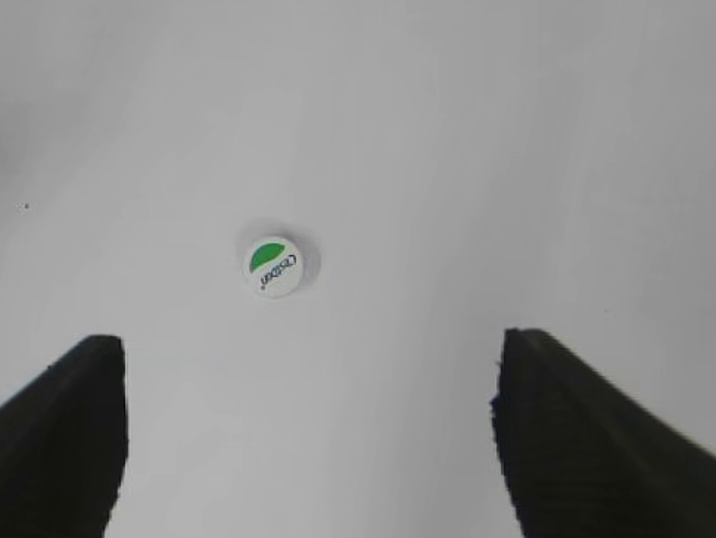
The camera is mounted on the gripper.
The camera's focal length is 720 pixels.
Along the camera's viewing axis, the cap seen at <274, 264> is 34.8 cm out.
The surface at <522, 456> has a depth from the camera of 11.3 cm.
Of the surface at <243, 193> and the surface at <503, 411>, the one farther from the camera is the surface at <243, 193>.
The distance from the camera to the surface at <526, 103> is 37.6 cm.
